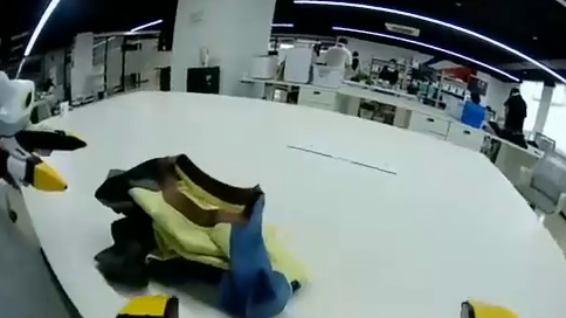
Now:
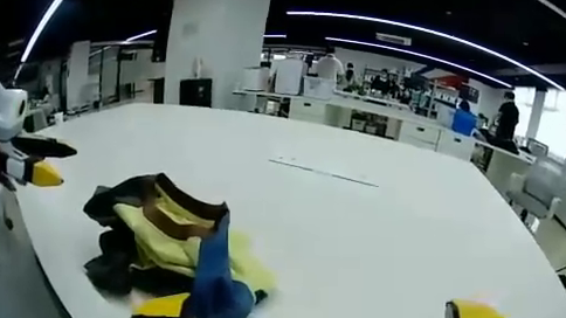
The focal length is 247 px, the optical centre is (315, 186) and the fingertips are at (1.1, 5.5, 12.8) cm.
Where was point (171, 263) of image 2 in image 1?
[196, 253]
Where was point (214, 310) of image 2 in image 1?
[254, 302]
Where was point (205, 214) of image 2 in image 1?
[232, 198]
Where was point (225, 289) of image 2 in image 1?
[266, 279]
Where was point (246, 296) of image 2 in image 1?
[283, 287]
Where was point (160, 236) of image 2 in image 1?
[184, 223]
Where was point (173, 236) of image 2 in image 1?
[199, 223]
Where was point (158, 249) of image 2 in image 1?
[181, 237]
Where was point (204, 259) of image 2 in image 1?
[236, 247]
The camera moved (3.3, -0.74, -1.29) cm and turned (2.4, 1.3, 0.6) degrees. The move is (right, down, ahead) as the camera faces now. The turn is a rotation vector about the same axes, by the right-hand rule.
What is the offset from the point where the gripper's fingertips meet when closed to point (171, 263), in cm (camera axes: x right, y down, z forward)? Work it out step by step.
Same point in image 1: (196, 253)
Lens distortion: too large to triangulate
Estimated depth ~ 21.3 cm
Right of the camera ~ -14.8 cm
Down from the camera ~ 7.9 cm
From the fingertips = (right, down, depth) - fingertips = (-14.8, 7.9, 21.3) - (1.1, 5.5, 12.8) = (-15.9, 2.4, 8.5) cm
Between the fingers? no
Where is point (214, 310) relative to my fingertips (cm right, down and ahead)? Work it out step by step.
Same point in image 1: (254, 302)
Lens distortion: too large to triangulate
Estimated depth ~ 16.6 cm
Right of the camera ~ -8.0 cm
Down from the camera ~ 9.8 cm
From the fingertips = (right, down, depth) - fingertips = (-8.0, 9.8, 16.6) - (1.1, 5.5, 12.8) = (-9.1, 4.3, 3.8) cm
Between the fingers? no
